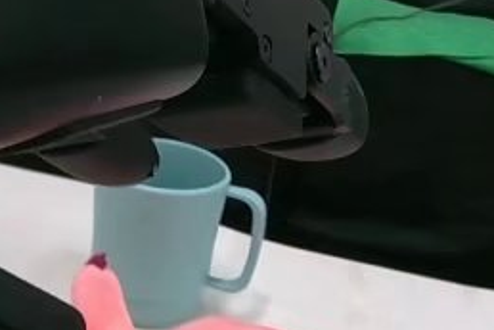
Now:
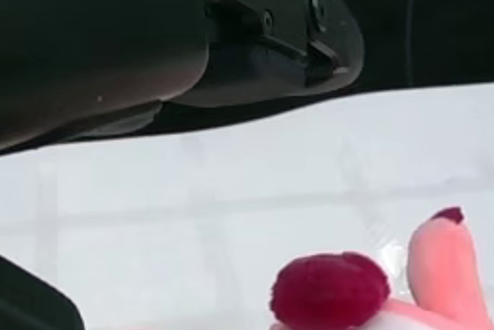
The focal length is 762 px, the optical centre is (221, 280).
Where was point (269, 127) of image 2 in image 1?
out of view
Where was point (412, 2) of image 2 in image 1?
out of view
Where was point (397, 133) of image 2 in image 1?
out of view
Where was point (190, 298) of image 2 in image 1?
out of view
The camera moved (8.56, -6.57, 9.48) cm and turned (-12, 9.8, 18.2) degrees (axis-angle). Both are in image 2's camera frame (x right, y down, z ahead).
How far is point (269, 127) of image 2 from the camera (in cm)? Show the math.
Match in image 1: out of view, so can't triangulate
Estimated depth: about 50.9 cm
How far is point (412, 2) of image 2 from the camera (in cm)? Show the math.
Match in image 1: out of view, so can't triangulate
Estimated depth: about 77.1 cm
